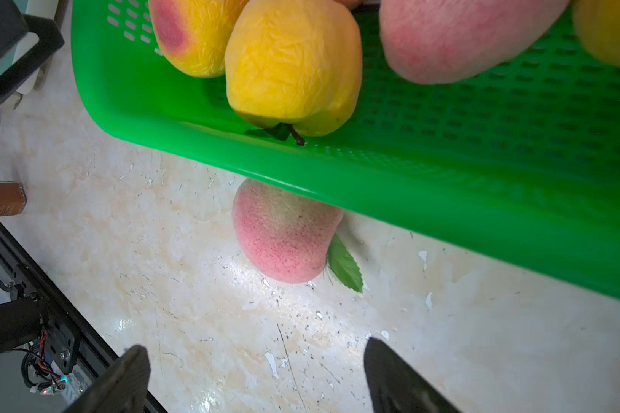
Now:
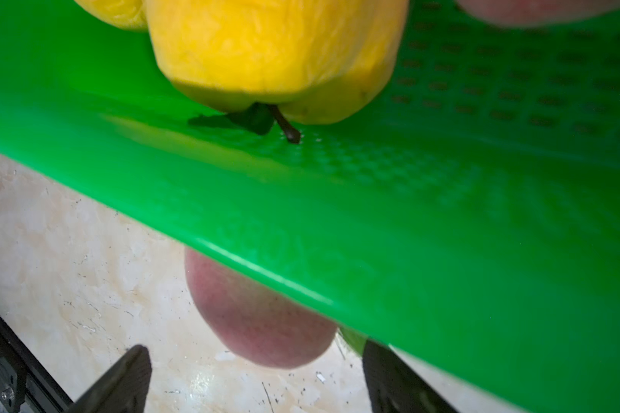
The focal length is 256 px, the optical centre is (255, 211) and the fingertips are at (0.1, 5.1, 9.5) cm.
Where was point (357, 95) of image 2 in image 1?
[335, 120]
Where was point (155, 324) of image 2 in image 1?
[195, 286]
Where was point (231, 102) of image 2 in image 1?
[267, 123]
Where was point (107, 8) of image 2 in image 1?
[190, 67]
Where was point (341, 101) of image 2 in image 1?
[326, 123]
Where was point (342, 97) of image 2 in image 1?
[326, 121]
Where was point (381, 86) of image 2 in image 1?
[348, 115]
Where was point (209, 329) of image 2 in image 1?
[237, 286]
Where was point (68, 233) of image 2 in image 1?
[129, 219]
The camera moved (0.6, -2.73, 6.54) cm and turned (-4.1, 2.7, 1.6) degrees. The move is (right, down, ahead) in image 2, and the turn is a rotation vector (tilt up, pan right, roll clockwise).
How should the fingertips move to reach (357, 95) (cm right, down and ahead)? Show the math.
Match in image 1: (335, 120)
Lens distortion: small
Corrected for the turn = (335, 120) rotated by (4.1, -2.7, -1.6) degrees = (321, 98)
Shift in x = 321 − 357 = -36 px
Pixels from centre = 321 − 255 = 66 px
Depth = (focal length × move right − pixels from centre × move ahead) / shift = (256 × 0.6 − 66 × 6.54) / (-36) = (153.6 − 431.64) / (-36) = -278.04 / (-36) = 7.7 cm
Right of the camera ≈ 3.1 cm
Down from the camera ≈ -3.3 cm
From the fingertips = (right, down, depth) − fingertips = (3.1, -3.3, 7.7) − (0.1, 5.1, 9.5) = (3.0, -8.4, -1.8) cm
Between the fingers? no
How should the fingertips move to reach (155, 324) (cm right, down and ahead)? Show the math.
Match in image 1: (195, 286)
Lens distortion: small
Corrected for the turn = (195, 286) rotated by (4.1, -2.7, -1.6) degrees = (185, 269)
Shift in y = 269 − 324 = -55 px
Pixels from centre = 269 − 211 = 58 px
Depth = (focal length × move down − pixels from centre × move ahead) / shift = (256 × (-2.73) − 58 × 6.54) / (-55) = (-698.88 − 379.32) / (-55) = -1078.2 / (-55) = 19.6 cm
Right of the camera ≈ -7.7 cm
Down from the camera ≈ 8.1 cm
From the fingertips = (right, down, depth) − fingertips = (-7.7, 8.1, 19.6) − (0.1, 5.1, 9.5) = (-7.8, 3.0, 10.1) cm
Between the fingers? no
